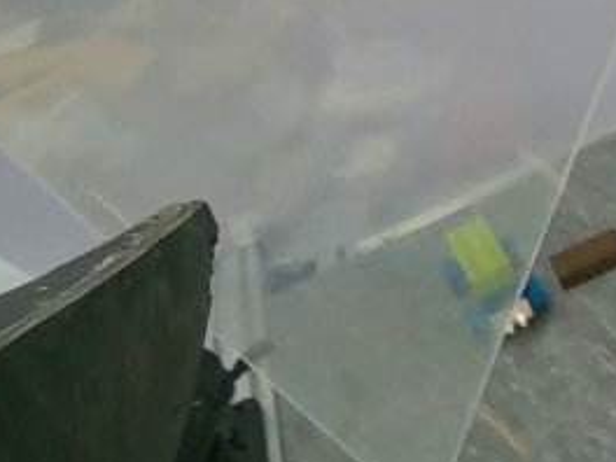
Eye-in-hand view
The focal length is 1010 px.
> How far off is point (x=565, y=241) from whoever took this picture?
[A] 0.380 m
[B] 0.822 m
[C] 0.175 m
[B]
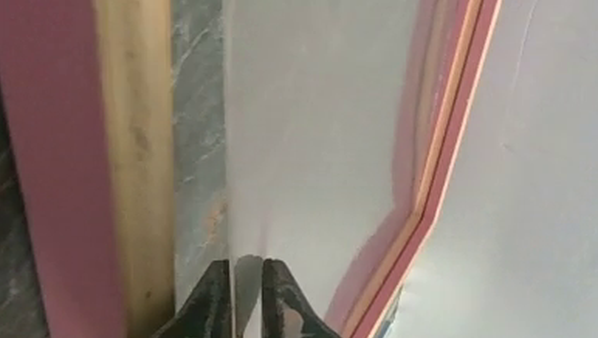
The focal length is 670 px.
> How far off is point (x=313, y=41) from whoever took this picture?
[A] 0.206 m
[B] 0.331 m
[A]
